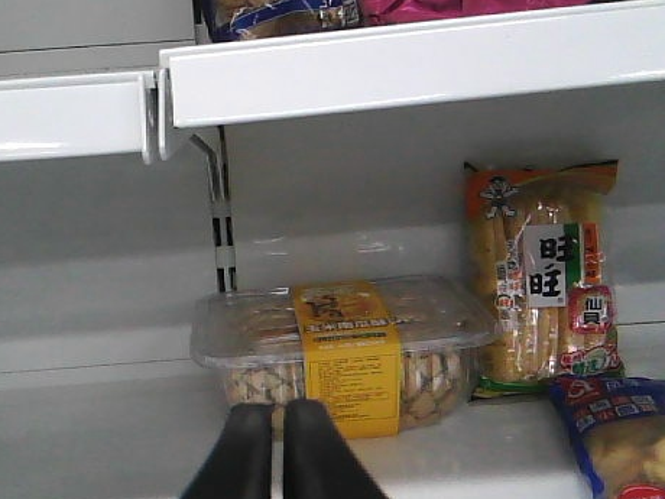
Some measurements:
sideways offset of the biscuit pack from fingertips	2.3 in to the right
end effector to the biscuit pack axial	14.9 in
